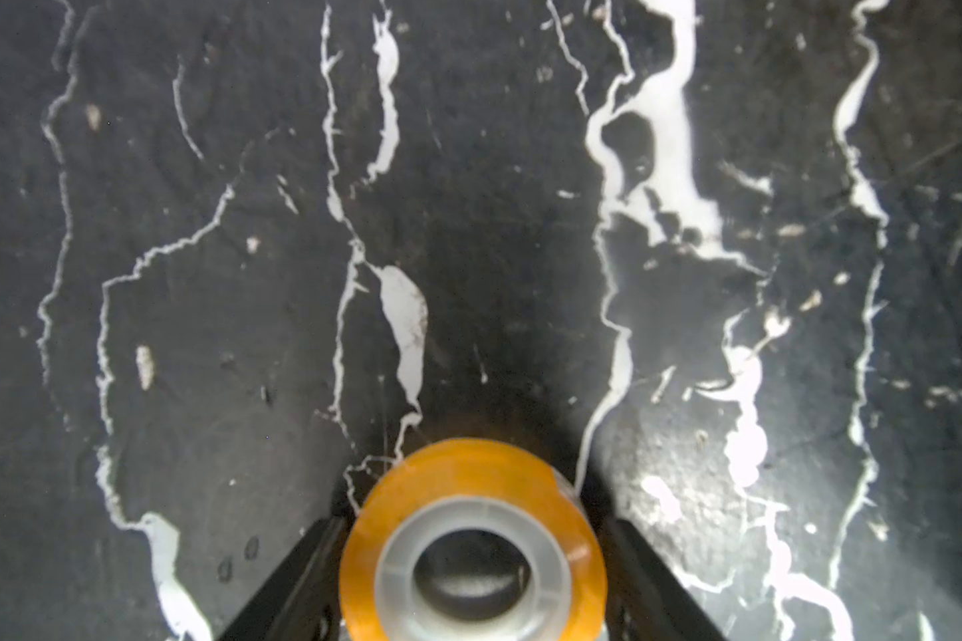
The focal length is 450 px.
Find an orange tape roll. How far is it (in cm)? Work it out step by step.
Location: (465, 485)
Edge pixels: (340, 569), (604, 569)
Apparent size = 604 - 340 = 264 px
Physical size ≈ 4.8 cm
Distance from the camera = focal length × physical size / apparent size = 450 × 4.8 / 264 = 8.2 cm
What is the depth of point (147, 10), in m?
0.073
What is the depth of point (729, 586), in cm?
9.1
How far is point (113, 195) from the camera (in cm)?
7.8
